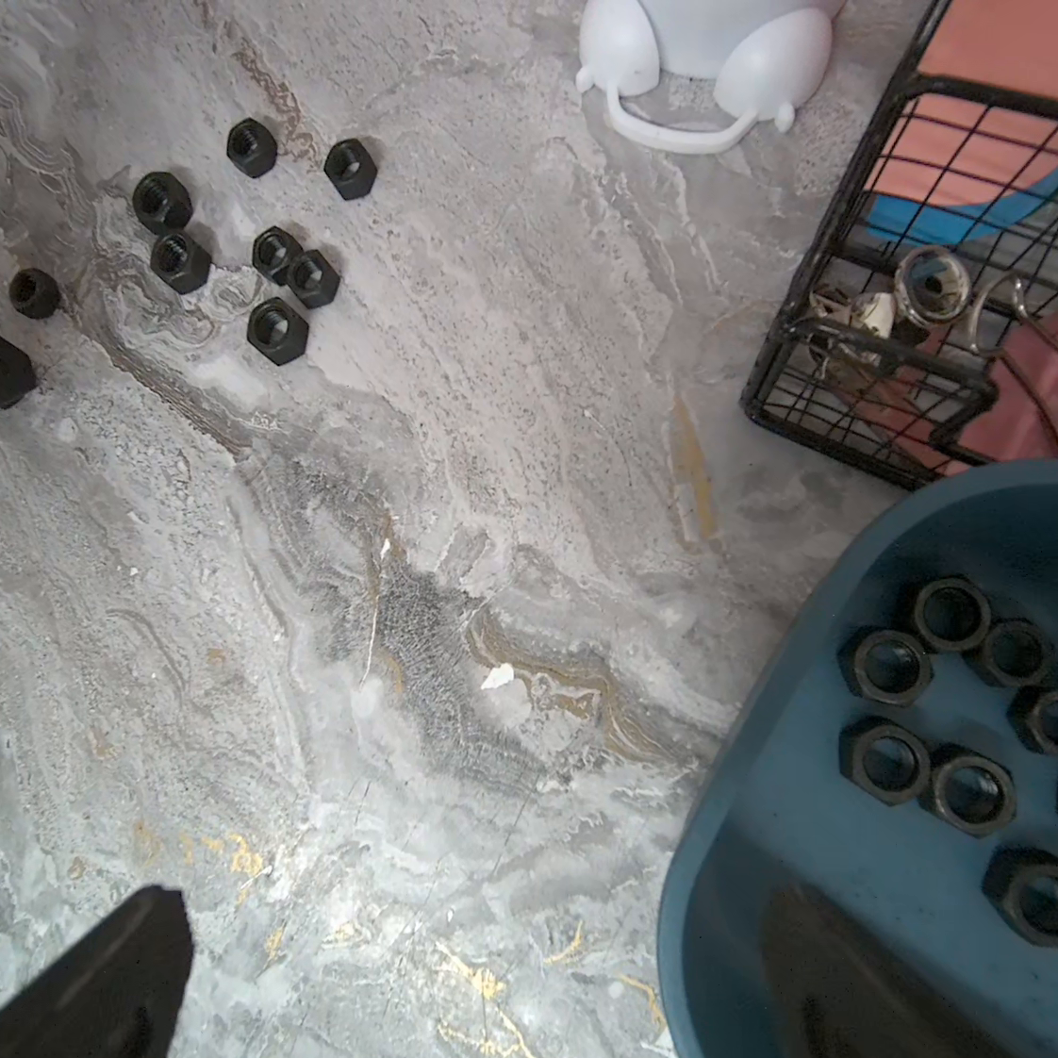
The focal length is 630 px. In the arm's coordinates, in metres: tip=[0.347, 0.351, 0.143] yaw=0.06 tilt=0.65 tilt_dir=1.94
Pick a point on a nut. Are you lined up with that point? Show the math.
Nut: at (1041, 898)
Where the gripper would land if it went straight down: (570, 773)
Error right in the image ≈ 0.134 m
Error up in the image ≈ -0.025 m
Image right, in the arm's axes = (cos(yaw), sin(yaw)) = (cos(0.06), sin(0.06)) = (0.998, 0.060)
Image up, in the arm's axes = (-sin(yaw), cos(yaw)) = (-0.060, 0.998)
Move = error right · image right + error up · image up = 0.134 · (0.998, 0.060) + (-0.025) · (-0.060, 0.998) = (0.135, -0.017) m
Target = tip + move = (0.347, 0.351) + (0.135, -0.017) = (0.482, 0.334) m
Distance to move = √(0.135² + (-0.017)²) = 0.136 m
Lined up (within 0.02 m)? 0.136 ≥ 0.02, so no
